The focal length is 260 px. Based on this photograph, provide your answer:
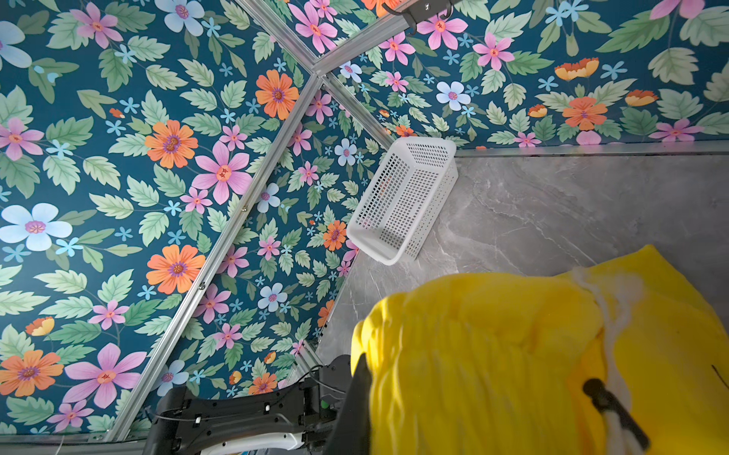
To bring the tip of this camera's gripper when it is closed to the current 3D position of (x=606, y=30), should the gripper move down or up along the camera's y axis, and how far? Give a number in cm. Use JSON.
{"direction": "up", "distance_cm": 31.0}

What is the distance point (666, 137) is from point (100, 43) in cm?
109.5

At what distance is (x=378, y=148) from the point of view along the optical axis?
3.218 feet

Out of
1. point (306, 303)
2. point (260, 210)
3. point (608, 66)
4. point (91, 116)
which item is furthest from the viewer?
point (306, 303)

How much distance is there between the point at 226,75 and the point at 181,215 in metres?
0.349

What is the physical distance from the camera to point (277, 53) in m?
0.705

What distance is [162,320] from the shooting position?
636 mm

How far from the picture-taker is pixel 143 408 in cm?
63.5

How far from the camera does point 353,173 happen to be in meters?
0.929

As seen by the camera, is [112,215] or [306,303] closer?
[112,215]

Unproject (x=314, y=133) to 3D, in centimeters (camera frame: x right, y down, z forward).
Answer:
(-21.5, -25.9, 81.1)

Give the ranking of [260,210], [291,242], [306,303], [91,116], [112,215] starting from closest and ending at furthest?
[91,116], [112,215], [260,210], [291,242], [306,303]

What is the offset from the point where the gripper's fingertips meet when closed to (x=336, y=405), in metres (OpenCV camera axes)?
(-0.073, 0.230, 0.315)

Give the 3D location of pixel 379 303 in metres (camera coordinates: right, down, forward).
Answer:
(-0.001, 0.030, 0.097)

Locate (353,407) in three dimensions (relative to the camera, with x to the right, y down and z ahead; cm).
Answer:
(-0.8, 4.7, 6.8)

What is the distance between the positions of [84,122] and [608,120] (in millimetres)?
1032

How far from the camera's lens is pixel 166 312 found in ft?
2.098

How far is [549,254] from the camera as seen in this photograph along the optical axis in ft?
1.658

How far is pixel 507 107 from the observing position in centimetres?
58.0

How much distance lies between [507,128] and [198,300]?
0.882 m

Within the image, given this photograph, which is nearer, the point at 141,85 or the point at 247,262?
the point at 141,85

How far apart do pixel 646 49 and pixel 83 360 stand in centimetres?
117.7

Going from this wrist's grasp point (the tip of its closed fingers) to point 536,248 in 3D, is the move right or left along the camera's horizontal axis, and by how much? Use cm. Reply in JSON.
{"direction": "right", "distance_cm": 31.8}

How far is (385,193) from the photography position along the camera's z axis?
862 mm

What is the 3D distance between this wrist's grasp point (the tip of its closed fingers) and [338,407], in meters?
0.399

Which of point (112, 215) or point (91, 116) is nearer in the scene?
point (91, 116)

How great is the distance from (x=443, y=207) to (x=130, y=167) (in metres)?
0.758
